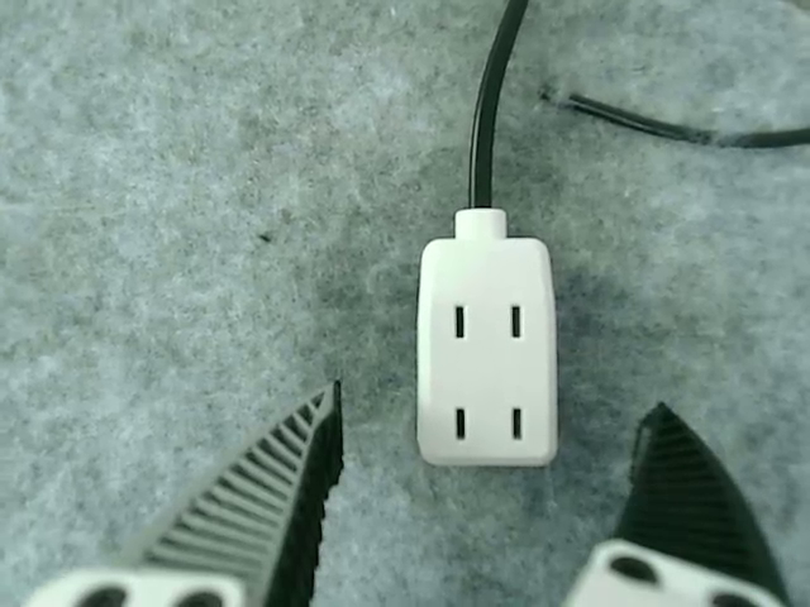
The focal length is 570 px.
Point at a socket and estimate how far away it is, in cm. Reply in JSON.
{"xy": [487, 348], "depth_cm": 11.4}
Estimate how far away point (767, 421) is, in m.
0.14
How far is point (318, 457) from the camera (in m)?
0.10
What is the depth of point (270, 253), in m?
0.14
